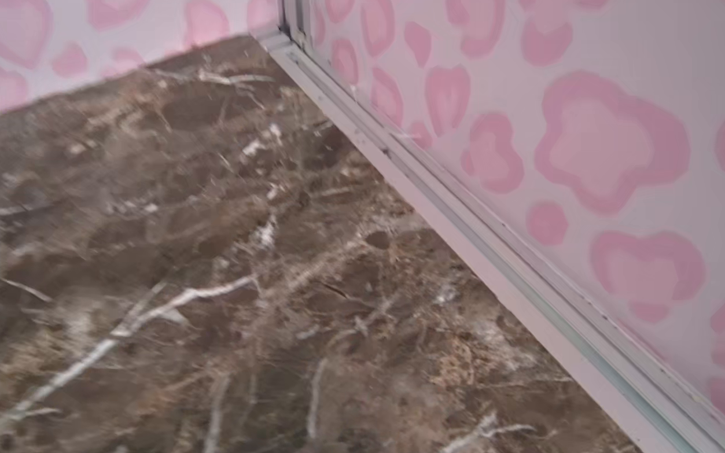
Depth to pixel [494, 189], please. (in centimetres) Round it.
36 centimetres
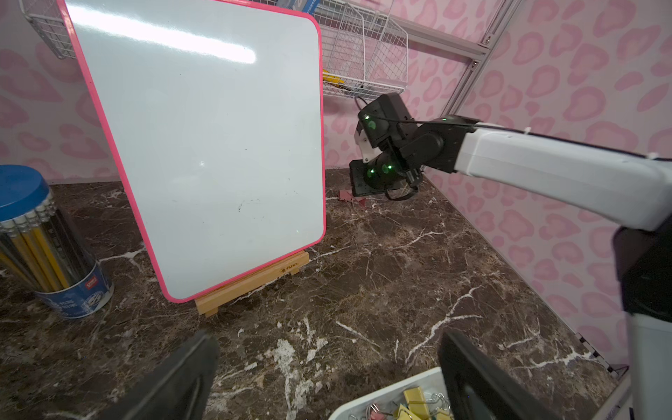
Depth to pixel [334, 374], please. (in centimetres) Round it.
37 centimetres
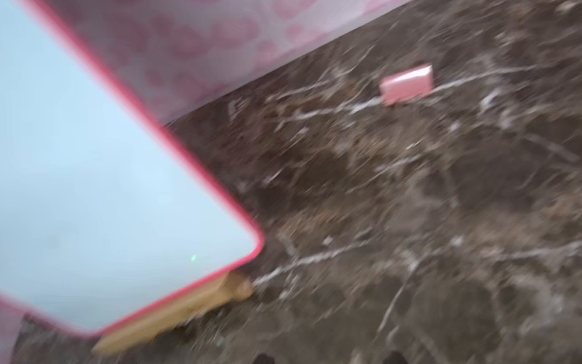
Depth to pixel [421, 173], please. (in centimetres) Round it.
28 centimetres
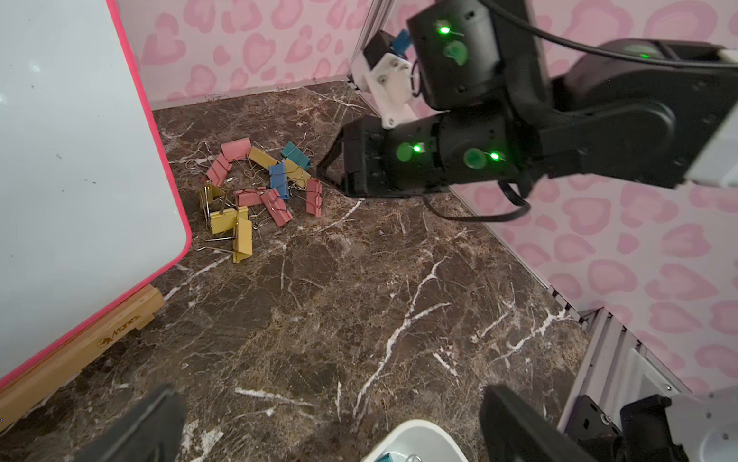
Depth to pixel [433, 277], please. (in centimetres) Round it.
53 centimetres
